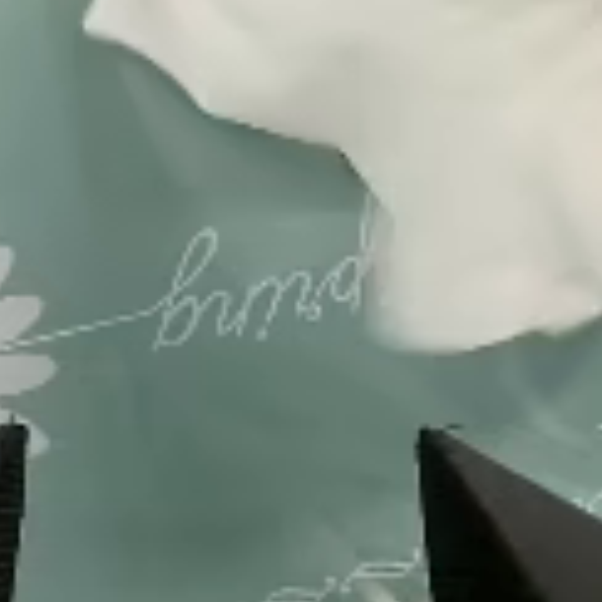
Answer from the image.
Prompt: does the camera sit more than 200 millimeters from the surface at (189,407)
Response: Yes.

Prompt: Camera-to-surface at (209,555) range? I need it in millimeters. A rough figure will do.
Response: 418 millimeters.

Prompt: How far from the camera would you say the surface at (382,318) is? I need it in millimeters. A rough figure will do.
Response: 435 millimeters.

